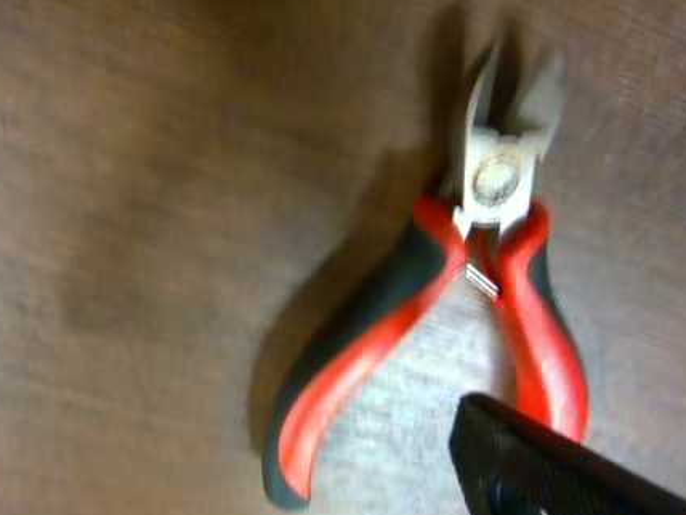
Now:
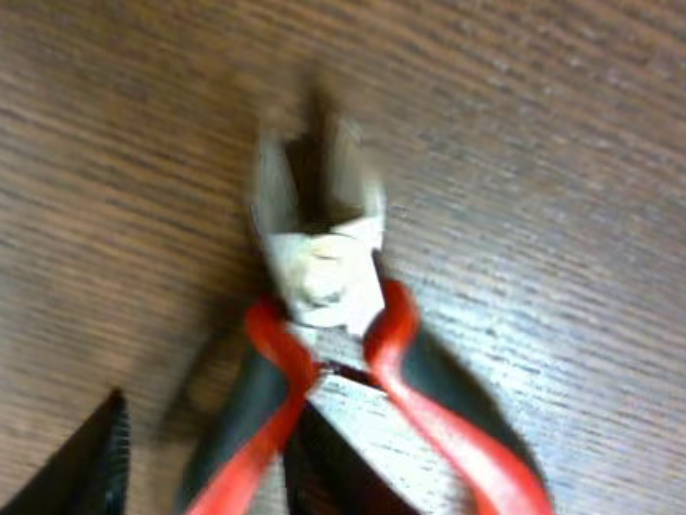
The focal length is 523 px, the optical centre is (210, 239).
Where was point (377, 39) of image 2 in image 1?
out of view
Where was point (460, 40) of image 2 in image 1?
out of view
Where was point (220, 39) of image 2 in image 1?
out of view
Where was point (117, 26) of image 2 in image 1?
out of view
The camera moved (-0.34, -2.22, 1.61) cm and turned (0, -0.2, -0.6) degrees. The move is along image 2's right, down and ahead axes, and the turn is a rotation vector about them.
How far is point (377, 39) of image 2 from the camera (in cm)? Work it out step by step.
Match in image 1: out of view, so can't triangulate
Estimated depth ≈ 6.7 cm
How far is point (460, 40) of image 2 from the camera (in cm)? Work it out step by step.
Match in image 1: out of view, so can't triangulate
Estimated depth ≈ 6.7 cm
